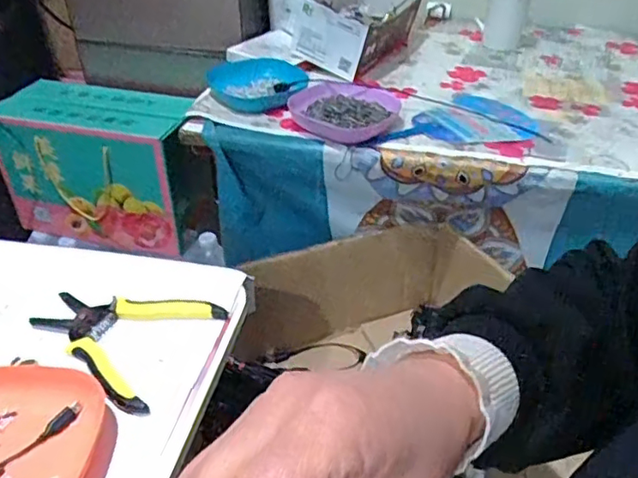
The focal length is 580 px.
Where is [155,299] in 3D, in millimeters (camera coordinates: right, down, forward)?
(-151, 56, 548)

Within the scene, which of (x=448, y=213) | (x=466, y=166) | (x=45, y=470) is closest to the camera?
(x=45, y=470)

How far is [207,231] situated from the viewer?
1101 millimetres

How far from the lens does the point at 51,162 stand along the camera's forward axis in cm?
98.7

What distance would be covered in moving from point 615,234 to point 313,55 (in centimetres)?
52.1

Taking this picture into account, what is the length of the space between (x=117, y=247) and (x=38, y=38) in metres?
0.39

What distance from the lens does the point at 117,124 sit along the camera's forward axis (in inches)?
37.20

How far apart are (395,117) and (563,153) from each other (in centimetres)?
22.6

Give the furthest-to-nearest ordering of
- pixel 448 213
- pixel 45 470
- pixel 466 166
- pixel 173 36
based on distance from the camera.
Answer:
pixel 173 36 → pixel 448 213 → pixel 466 166 → pixel 45 470

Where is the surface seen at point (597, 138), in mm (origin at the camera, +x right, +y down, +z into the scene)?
(376, -136, 775)

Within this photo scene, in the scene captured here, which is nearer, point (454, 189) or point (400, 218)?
point (454, 189)

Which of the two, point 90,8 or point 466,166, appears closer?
point 466,166

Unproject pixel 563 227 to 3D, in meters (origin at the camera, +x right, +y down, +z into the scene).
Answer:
(0.330, -0.016, 0.774)

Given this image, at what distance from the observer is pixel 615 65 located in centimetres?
95.7

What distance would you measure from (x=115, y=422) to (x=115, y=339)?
3.29 inches

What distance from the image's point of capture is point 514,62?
982 mm

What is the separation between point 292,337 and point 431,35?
2.058ft

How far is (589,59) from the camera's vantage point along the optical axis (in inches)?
38.71

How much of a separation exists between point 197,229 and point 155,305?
1.916ft

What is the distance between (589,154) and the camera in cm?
74.6

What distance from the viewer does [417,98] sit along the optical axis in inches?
33.22

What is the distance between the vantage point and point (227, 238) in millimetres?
916

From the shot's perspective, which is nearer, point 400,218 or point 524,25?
point 400,218
